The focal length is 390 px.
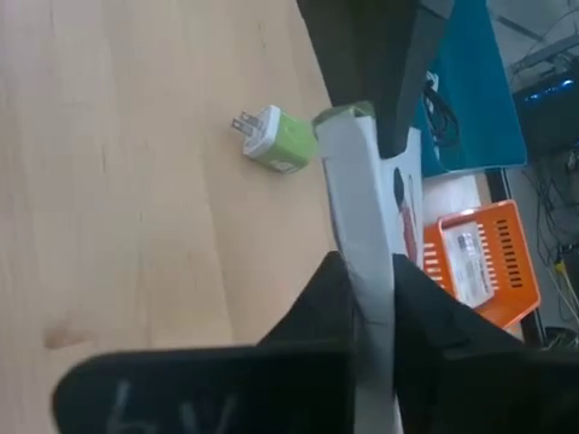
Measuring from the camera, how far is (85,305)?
211mm

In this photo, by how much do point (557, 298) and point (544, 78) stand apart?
1.559 meters

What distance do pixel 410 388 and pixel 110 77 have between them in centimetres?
24.3

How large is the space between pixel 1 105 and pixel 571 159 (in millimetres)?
3562

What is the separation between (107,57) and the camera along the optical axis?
0.242 metres

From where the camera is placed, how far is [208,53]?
0.282 metres

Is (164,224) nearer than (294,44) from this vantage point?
Yes

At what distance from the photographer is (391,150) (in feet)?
0.330

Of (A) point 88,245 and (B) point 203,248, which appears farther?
(B) point 203,248

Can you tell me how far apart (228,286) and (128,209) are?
0.076m

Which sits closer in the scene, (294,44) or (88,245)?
(88,245)

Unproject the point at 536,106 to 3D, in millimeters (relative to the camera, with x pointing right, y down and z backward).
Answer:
(1753, -785, -2600)

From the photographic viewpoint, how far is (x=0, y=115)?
20.6 centimetres

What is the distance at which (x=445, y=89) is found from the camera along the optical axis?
0.467m

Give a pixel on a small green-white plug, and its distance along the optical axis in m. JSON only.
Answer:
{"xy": [268, 136], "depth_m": 0.259}

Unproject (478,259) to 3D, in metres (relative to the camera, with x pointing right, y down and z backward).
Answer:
(0.202, 0.046, -0.401)

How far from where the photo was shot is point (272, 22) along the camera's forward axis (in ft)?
1.057

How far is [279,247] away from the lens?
0.932 feet
